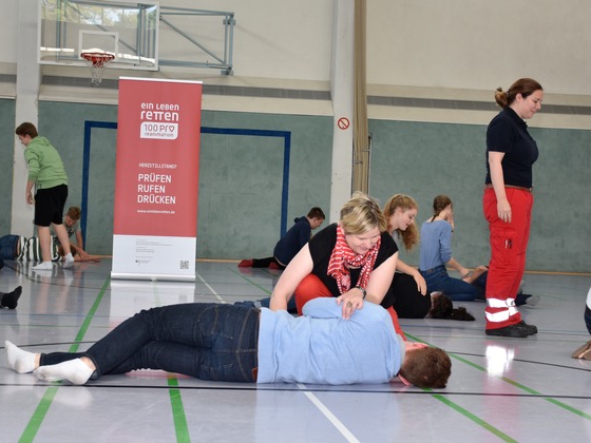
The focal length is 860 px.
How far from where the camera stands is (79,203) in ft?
45.2

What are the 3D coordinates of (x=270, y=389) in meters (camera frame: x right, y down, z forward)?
(-0.10, 0.70, 3.56)

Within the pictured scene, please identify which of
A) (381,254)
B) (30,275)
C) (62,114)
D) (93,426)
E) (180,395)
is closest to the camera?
(93,426)

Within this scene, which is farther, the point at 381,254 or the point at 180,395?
the point at 381,254

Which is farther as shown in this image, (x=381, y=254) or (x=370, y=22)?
(x=370, y=22)

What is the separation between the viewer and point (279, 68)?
47.2ft

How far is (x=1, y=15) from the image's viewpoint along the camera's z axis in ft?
44.6

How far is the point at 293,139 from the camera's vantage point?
14282 mm

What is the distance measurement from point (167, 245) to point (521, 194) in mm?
4321

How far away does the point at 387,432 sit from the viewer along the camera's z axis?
294cm

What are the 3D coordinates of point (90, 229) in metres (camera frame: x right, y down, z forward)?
(-3.29, 0.13, 13.75)

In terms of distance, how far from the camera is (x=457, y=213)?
14673 mm

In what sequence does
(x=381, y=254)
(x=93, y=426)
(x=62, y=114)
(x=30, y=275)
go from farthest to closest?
(x=62, y=114) → (x=30, y=275) → (x=381, y=254) → (x=93, y=426)

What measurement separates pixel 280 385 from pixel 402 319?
306 centimetres

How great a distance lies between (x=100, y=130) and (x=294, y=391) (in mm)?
10933

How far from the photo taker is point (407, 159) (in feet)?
48.0

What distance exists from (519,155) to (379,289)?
2156 mm

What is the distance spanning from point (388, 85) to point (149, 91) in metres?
6.67

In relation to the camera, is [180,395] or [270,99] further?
[270,99]

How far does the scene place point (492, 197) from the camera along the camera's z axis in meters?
5.77

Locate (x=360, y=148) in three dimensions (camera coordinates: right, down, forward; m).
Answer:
(1.05, -1.19, 13.90)

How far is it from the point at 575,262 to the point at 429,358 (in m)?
12.0

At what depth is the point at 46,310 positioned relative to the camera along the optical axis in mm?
5931
